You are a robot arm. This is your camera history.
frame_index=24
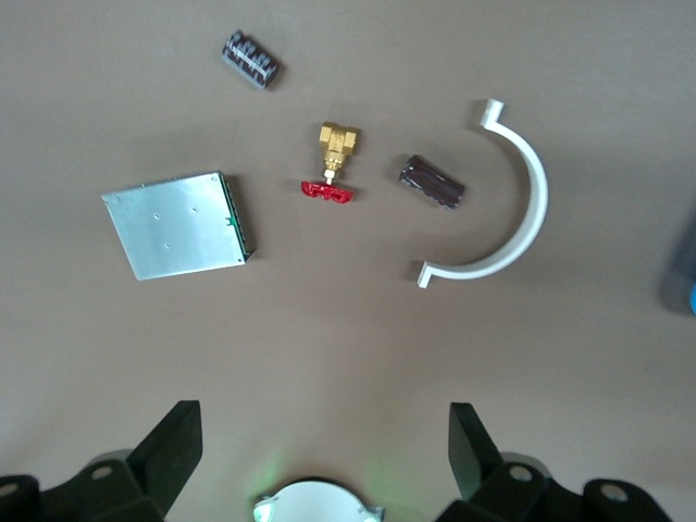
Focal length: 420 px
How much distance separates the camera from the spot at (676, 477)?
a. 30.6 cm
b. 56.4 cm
b.
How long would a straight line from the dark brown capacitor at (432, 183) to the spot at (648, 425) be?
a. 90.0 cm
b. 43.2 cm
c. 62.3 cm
b.
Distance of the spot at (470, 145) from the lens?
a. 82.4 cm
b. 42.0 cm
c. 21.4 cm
b.
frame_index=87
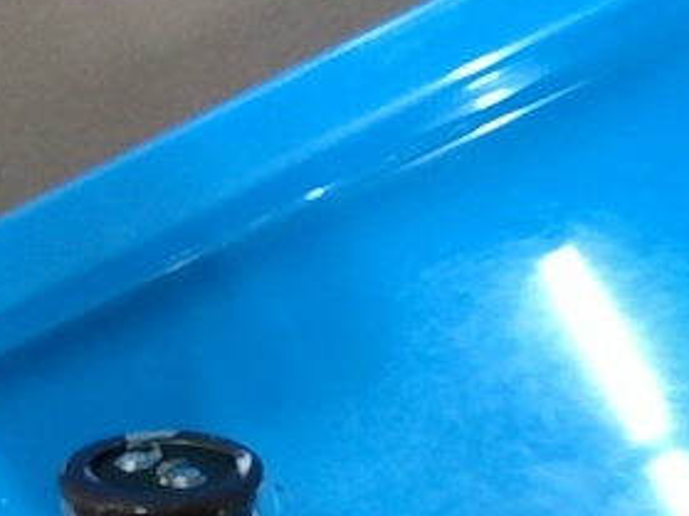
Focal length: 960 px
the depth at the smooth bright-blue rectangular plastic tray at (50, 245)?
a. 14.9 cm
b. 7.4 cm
a.
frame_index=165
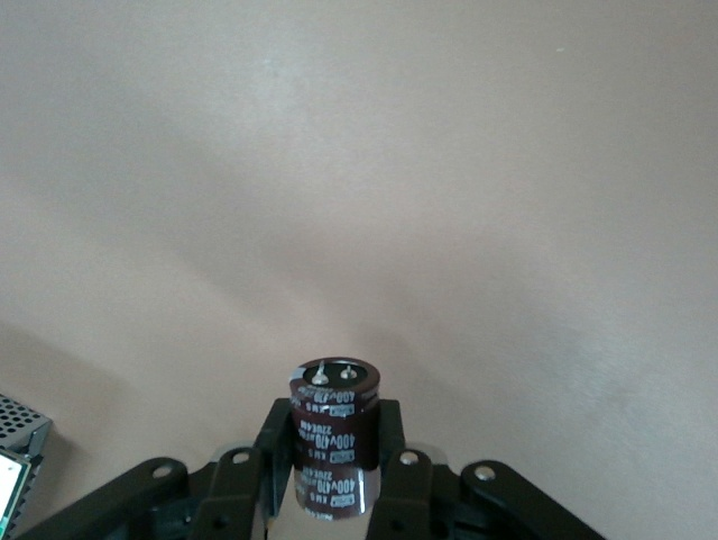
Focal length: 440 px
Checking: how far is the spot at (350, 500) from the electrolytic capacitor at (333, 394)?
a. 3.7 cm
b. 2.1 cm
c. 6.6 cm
a.
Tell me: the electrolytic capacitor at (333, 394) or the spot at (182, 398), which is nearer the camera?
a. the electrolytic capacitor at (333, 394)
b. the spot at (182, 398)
a.
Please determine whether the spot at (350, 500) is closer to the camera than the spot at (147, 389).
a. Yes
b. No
a.
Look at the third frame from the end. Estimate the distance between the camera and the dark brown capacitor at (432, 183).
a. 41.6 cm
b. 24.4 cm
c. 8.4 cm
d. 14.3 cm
a.
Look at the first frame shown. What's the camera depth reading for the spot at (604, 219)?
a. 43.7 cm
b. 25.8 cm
a.
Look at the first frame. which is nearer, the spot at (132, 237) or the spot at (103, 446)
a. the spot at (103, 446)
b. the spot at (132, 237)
b.
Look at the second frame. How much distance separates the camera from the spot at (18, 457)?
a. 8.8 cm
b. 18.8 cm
b.
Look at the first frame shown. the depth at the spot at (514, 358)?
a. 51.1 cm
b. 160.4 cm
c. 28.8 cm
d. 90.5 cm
a.
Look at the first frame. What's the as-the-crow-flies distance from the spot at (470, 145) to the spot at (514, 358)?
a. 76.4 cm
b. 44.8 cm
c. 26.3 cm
c.
